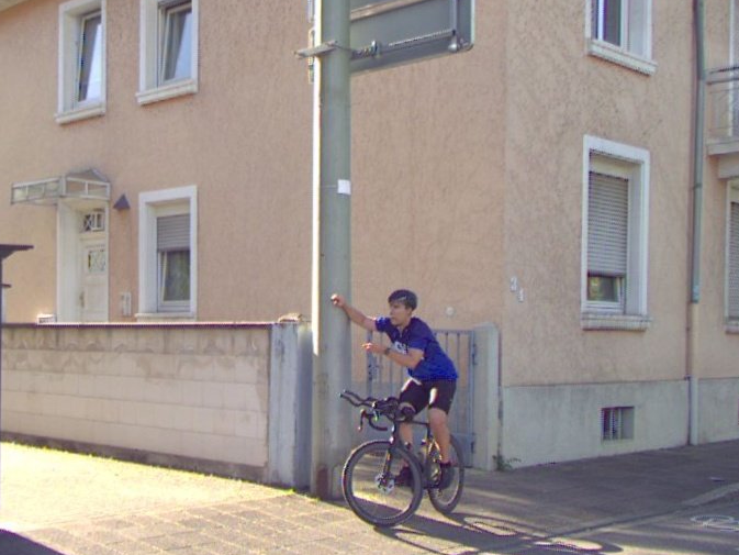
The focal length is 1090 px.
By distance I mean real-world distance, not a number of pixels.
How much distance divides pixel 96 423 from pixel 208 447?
1.84 m

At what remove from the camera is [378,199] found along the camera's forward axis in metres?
13.8

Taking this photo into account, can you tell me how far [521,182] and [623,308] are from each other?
259cm

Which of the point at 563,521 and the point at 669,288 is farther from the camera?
the point at 669,288

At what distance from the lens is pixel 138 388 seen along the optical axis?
1134 cm

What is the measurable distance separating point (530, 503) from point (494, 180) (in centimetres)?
388

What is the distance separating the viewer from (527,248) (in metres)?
13.0

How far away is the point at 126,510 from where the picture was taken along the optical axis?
8.23 meters

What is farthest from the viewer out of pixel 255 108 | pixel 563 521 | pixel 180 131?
pixel 180 131

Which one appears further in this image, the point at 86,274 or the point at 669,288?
the point at 86,274

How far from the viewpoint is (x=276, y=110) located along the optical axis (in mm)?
14958

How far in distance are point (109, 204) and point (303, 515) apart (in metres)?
9.71

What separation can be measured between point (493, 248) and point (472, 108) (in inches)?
62.5

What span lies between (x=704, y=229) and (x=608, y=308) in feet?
9.23

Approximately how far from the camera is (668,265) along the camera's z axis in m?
15.7

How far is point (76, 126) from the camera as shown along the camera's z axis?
17760 mm

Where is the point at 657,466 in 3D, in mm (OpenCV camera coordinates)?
(3137, 2055, 13075)

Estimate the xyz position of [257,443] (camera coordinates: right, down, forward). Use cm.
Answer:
(-105, 150, 1021)

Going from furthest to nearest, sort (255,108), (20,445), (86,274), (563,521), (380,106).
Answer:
(86,274), (255,108), (380,106), (20,445), (563,521)

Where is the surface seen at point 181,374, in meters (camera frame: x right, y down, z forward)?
(-1.90, 0.94, 10.92)

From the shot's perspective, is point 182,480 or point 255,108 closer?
point 182,480

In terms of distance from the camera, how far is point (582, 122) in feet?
46.1

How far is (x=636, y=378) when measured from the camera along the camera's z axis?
14.9m
